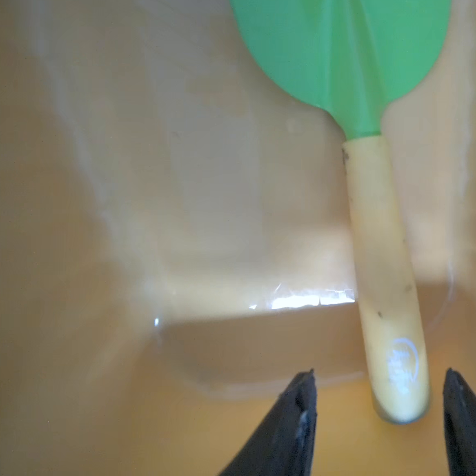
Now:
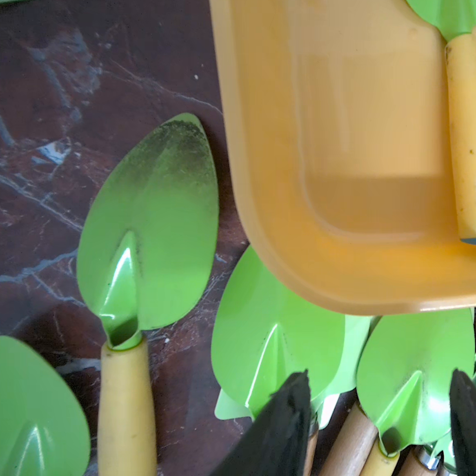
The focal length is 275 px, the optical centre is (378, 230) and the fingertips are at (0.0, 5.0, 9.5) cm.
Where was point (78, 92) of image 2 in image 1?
out of view
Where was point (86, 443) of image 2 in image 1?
out of view
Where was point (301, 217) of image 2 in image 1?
[159, 386]
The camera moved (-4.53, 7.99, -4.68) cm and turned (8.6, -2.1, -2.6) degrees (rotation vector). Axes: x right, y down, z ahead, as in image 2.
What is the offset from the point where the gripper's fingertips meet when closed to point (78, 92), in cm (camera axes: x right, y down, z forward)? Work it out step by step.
Same point in image 1: out of view, so can't triangulate
Depth ≈ 13.6 cm
Right of the camera ≈ -14.9 cm
Down from the camera ≈ -6.4 cm
From the fingertips = (right, down, depth) - fingertips = (-14.9, -6.4, 13.6) - (0.0, 5.0, 9.5) = (-14.9, -11.4, 4.1) cm
Between the fingers? no
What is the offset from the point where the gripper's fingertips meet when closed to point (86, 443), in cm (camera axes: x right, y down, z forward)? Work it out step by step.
Same point in image 1: out of view, so can't triangulate
Depth ≈ 16.0 cm
Right of the camera ≈ -17.1 cm
Down from the camera ≈ 11.7 cm
From the fingertips = (right, down, depth) - fingertips = (-17.1, 11.7, 16.0) - (0.0, 5.0, 9.5) = (-17.1, 6.7, 6.5) cm
Between the fingers? no
